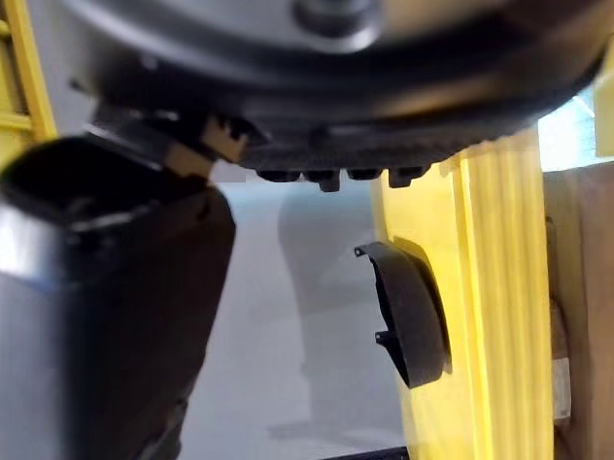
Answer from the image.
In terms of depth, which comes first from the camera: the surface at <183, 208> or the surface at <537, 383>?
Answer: surface at <183, 208>
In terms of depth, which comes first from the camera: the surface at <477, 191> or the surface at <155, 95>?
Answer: surface at <155, 95>
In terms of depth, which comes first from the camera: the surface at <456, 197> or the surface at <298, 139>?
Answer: surface at <298, 139>
